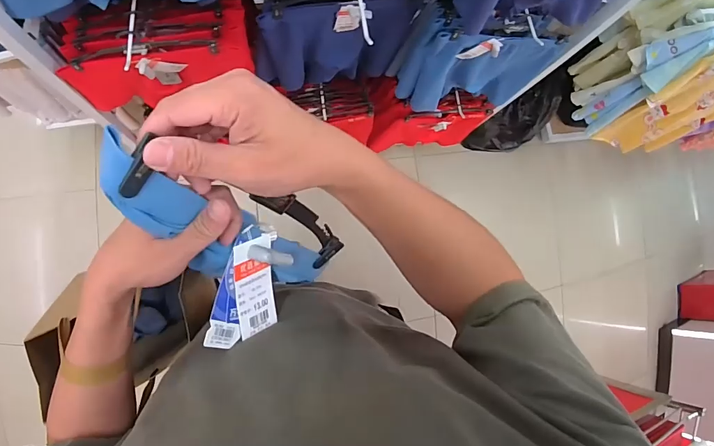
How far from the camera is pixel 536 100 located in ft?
4.41

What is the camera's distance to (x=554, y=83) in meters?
1.28

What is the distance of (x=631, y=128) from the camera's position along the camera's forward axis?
111.2 centimetres

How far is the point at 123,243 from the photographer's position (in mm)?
290

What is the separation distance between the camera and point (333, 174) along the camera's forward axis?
27.3cm

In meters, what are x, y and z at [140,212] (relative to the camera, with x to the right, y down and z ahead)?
(-0.139, -0.004, 0.250)

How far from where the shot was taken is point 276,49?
2.679 feet

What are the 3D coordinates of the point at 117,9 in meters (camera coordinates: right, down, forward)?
(-0.374, -0.341, 0.542)

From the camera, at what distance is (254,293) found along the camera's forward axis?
0.37 meters

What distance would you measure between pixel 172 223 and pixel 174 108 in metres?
0.09

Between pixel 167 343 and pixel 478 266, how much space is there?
492 mm

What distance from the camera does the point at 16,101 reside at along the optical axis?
0.75 meters

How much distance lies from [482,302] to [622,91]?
3.270 ft

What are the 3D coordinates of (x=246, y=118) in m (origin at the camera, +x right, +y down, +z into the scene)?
(-0.062, -0.059, 0.231)

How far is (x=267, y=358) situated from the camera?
1.055ft
